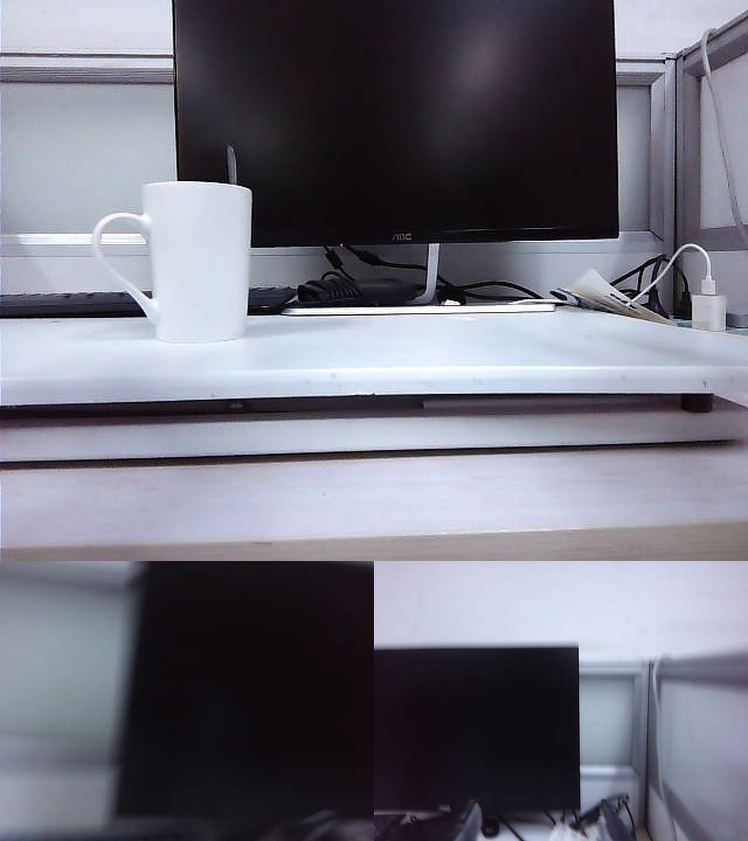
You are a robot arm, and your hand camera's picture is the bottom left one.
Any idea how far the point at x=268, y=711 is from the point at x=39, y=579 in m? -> ~0.360 m
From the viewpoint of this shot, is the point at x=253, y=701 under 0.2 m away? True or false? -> false
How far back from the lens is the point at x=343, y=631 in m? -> ~0.528 m
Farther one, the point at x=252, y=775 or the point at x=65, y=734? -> the point at x=65, y=734
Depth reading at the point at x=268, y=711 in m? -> ~0.533 m
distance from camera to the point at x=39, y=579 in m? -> ~0.615 m
